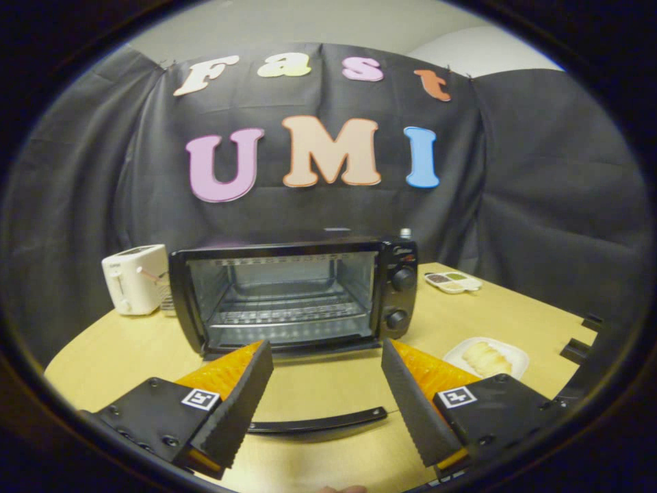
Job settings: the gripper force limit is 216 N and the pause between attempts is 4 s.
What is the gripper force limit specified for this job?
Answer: The gripper force limit specified for this job is 216 N.
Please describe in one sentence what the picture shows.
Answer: The picture shows a wide-angle view of a two-jawed gripper facing a black toaster oven on a pale table, with a white appliance and white dishes nearby and colourful letters on a dark curtain behind.
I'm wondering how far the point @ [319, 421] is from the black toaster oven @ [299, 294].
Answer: 31.4 centimeters.
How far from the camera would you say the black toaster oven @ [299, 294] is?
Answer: 45.1 centimeters.
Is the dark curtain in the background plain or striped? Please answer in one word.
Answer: Plain
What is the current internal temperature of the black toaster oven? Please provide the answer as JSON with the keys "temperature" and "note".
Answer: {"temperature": null, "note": "The internal temperature cannot be determined from the photo."}
